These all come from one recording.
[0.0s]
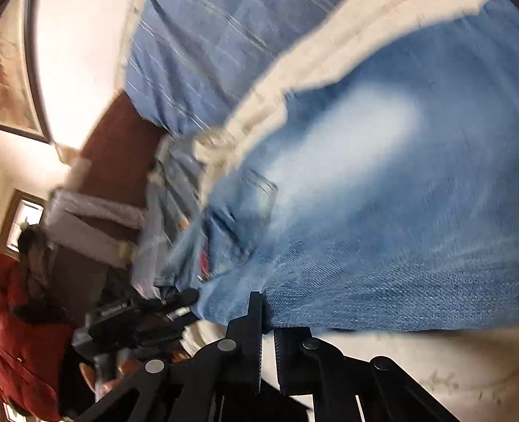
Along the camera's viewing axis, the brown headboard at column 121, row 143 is twenty-nine inches out.
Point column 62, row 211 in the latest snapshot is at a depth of twenty-three inches.
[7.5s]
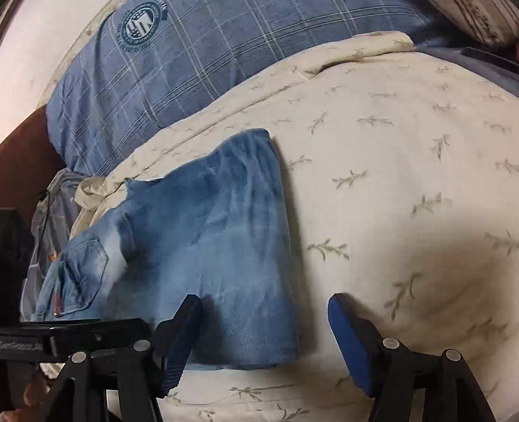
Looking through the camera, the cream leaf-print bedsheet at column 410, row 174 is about five inches away.
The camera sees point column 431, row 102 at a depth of six inches.
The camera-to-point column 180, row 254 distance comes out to six inches.
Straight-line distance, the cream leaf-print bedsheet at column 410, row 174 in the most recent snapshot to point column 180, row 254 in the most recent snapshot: six inches.
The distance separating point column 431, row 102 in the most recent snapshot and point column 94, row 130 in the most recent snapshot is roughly twenty-nine inches.
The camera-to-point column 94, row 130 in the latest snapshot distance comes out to twenty inches.
